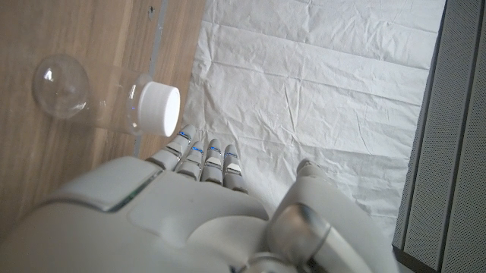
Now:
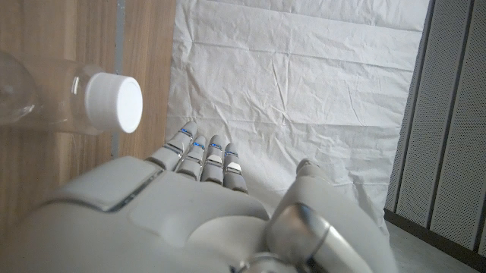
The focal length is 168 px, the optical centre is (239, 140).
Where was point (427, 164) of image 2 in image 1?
[436, 201]
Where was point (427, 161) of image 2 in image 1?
[436, 197]
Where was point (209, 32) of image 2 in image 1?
[228, 54]
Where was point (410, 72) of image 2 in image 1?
[418, 106]
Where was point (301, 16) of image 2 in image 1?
[314, 47]
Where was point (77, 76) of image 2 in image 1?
[134, 84]
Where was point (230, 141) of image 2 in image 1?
[239, 157]
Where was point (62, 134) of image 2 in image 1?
[99, 133]
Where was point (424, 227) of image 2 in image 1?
[435, 269]
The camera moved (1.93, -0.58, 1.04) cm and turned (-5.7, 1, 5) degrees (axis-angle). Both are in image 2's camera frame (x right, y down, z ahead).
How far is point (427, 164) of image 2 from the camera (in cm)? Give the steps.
In image 1: (436, 201)
Lens distortion: small
Without the rotation = (436, 201) rotated by (5.7, -1, -5) degrees = (428, 165)
Parallax in x = 428 - 427 = 1 px, too small to triangulate
Depth ≈ 110.1 cm
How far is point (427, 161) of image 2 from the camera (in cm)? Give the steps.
In image 1: (436, 197)
Lens distortion: small
Without the rotation = (436, 197) rotated by (5.7, -1, -5) degrees = (428, 162)
Parallax in x = 428 - 427 = 1 px, too small to triangulate
Depth ≈ 110.2 cm
